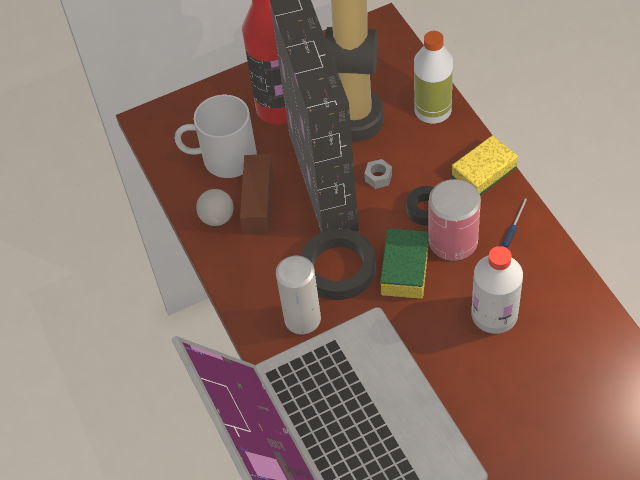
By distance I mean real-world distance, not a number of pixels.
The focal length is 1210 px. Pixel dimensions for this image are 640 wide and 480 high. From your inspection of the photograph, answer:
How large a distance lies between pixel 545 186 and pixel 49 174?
1222mm

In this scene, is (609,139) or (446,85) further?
(609,139)

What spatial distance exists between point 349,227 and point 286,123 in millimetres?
245

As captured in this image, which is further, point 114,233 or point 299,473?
point 114,233

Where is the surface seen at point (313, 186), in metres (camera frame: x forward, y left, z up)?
(1.774, 0.010, 0.079)

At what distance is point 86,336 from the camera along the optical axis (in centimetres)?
273.7

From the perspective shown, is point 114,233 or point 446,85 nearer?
point 446,85

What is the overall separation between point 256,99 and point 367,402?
1.828 ft

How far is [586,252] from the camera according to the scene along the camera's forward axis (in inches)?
109.00

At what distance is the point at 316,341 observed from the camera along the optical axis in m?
1.72

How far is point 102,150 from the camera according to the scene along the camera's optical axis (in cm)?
304.4

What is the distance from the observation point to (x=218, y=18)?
212.5cm

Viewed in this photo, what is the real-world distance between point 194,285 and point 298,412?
1.09 metres

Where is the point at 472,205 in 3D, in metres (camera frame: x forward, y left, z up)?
(1.713, -0.217, 0.049)

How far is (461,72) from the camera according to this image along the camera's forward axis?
122.25 inches

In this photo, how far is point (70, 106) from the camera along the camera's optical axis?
123.43 inches

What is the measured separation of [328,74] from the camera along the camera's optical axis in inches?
63.77
